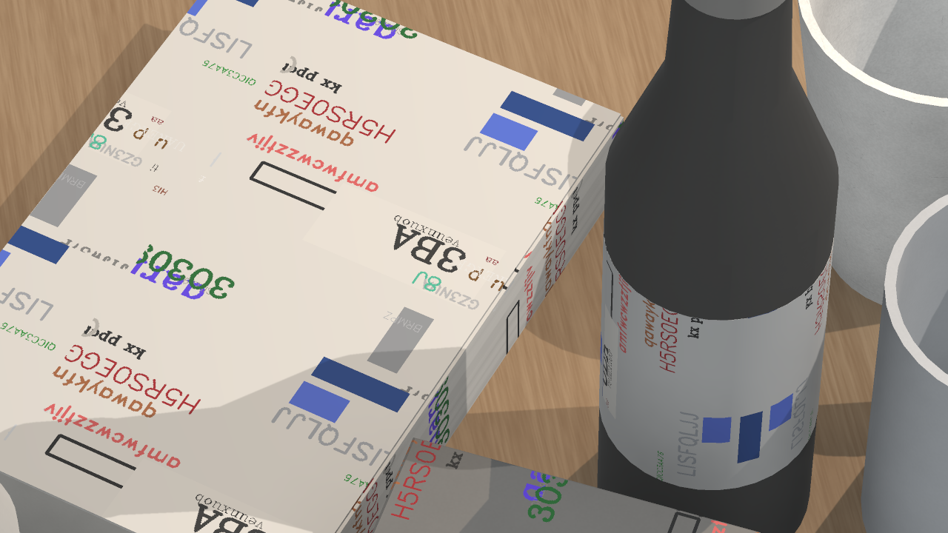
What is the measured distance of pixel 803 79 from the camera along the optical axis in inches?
51.28

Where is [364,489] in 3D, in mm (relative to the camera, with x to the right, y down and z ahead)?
(-30, 61, 1171)

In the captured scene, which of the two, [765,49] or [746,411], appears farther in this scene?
[746,411]

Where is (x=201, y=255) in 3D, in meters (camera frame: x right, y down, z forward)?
(-0.078, -0.003, 1.221)

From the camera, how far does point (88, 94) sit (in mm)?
1301

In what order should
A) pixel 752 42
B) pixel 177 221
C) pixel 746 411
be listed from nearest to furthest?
pixel 752 42 → pixel 746 411 → pixel 177 221

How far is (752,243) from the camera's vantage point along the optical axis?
1.079 m

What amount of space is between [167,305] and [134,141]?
0.062 metres

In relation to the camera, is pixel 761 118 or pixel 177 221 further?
pixel 177 221

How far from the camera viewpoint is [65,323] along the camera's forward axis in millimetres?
1206

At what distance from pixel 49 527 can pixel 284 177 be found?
127mm

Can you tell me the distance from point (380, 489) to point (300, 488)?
0.077 ft

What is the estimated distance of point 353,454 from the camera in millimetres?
1177

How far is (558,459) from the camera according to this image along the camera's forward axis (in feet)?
3.986

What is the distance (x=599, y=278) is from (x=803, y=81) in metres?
0.099

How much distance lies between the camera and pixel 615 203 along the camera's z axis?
43.06 inches

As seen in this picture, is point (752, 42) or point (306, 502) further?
point (306, 502)

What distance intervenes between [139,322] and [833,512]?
202 mm

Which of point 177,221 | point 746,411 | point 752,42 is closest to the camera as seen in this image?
point 752,42

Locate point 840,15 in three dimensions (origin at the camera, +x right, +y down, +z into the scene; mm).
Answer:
(105, -72, 1222)

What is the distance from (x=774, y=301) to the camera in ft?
3.606

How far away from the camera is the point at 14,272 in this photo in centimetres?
121.8

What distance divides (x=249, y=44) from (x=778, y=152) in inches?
9.83
